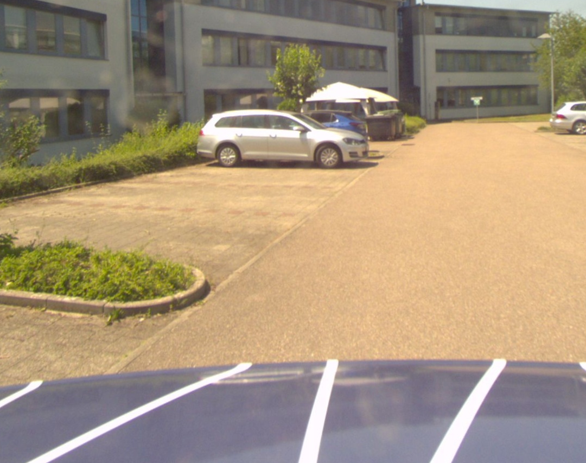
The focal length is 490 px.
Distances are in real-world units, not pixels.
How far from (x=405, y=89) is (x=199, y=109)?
1986cm

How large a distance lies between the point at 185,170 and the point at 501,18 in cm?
3926

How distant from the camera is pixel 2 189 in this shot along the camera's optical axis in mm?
8761

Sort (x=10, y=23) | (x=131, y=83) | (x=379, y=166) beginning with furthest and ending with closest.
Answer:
1. (x=131, y=83)
2. (x=10, y=23)
3. (x=379, y=166)

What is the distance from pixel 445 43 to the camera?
39.5 meters

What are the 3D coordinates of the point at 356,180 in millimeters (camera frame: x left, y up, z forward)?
(-1464, 1128, 11059)

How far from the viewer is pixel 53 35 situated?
20.0 m

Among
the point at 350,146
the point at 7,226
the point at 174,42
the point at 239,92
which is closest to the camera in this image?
the point at 7,226

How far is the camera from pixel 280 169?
43.5ft

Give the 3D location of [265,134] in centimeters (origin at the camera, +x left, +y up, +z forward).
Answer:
(67, 242, 1235)

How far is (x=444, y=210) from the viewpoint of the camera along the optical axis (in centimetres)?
773

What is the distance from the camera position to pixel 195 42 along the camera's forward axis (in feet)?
81.1

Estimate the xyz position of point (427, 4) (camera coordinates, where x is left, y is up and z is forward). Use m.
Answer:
(-11.24, 18.48, 37.27)

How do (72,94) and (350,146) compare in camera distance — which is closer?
(350,146)

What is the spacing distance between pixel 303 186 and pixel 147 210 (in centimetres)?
332

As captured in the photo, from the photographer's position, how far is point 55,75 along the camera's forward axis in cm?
1843

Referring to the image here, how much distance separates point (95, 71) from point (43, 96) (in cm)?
280

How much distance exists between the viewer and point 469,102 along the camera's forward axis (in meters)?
41.9

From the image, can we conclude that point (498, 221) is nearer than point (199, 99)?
Yes

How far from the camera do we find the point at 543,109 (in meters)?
45.0

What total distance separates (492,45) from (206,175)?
38.4 metres

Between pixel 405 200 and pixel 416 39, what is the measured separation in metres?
35.3
